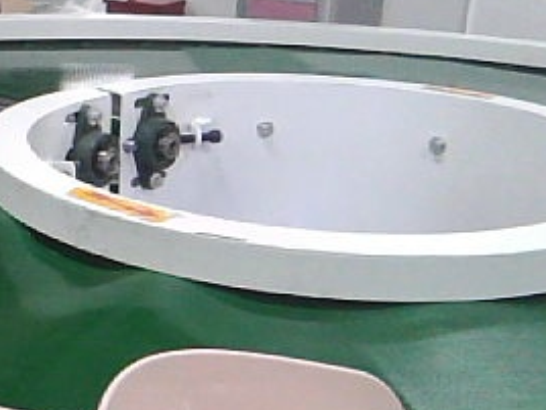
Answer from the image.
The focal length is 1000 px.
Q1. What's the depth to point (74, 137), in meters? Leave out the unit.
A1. 0.974

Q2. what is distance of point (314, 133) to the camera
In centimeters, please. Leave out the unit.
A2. 118.9

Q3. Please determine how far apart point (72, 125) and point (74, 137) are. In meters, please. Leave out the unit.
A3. 0.013

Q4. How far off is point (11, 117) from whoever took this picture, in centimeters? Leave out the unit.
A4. 89.2

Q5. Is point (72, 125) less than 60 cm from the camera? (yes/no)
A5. no

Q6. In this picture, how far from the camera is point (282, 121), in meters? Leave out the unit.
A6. 1.183

